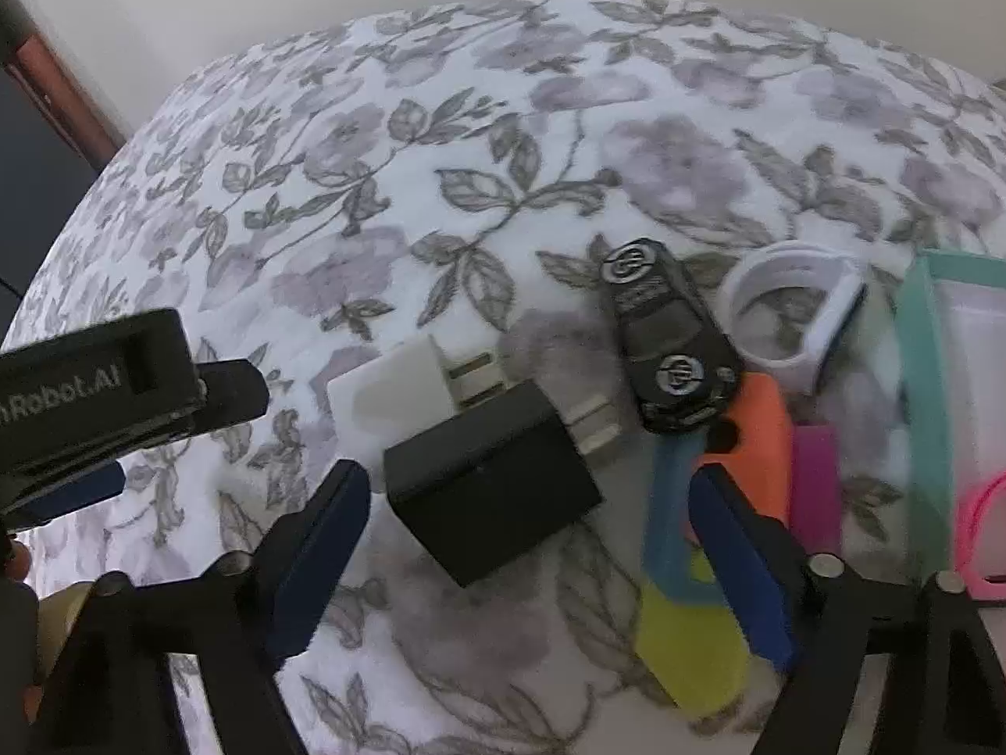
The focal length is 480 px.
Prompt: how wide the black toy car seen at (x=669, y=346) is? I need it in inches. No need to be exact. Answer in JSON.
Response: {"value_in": 1}

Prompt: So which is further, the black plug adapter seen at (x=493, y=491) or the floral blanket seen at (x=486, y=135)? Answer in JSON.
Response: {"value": "floral blanket"}

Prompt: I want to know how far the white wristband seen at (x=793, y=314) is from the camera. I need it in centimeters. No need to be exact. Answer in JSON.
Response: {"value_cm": 16}

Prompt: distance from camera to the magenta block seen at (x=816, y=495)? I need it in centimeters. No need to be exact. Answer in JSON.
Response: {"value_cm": 12}

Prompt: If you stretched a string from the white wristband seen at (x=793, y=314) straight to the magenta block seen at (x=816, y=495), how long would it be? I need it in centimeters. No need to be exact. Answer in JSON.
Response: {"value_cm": 7}

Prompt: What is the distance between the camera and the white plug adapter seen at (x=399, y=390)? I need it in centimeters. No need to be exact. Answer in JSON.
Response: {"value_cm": 15}

